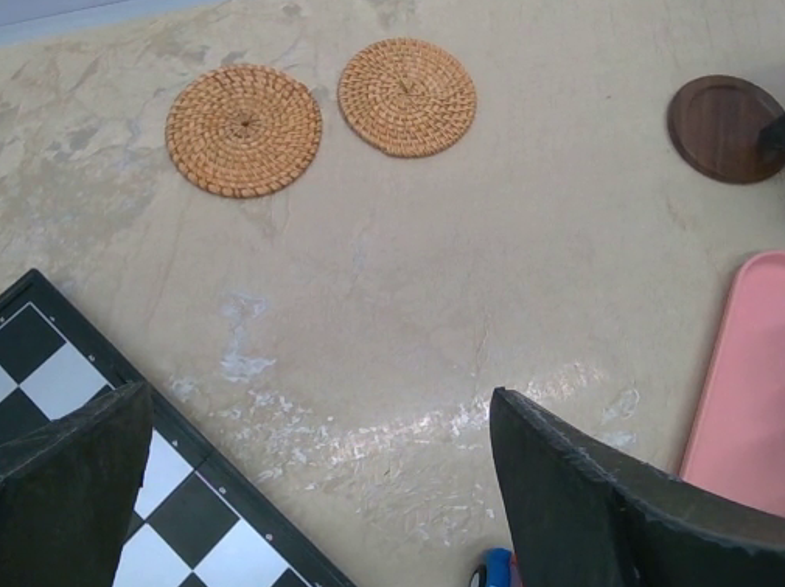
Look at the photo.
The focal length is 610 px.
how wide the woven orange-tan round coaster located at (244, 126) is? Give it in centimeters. 10.7 cm
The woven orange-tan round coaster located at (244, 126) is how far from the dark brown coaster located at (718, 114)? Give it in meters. 0.344 m
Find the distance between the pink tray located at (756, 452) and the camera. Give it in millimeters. 362 mm
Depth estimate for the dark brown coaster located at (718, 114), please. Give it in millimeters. 440 mm
